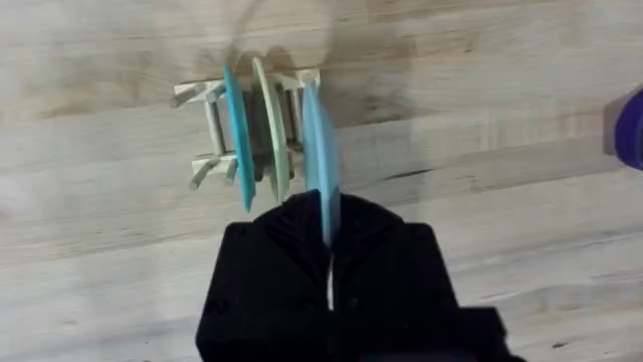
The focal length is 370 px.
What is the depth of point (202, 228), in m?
0.372
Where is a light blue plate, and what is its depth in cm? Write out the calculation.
Position in the image: (233, 89)
Edges: (230, 71), (251, 203)
Apparent size = sqrt((251 - 230)^2 + (203 - 71)^2) = 134 px
Actual size ≈ 9.0 cm
Depth = focal length * actual size / apparent size = 370 * 9.0 / 134 = 24.9 cm
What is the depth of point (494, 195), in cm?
39.9
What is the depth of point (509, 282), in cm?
43.8
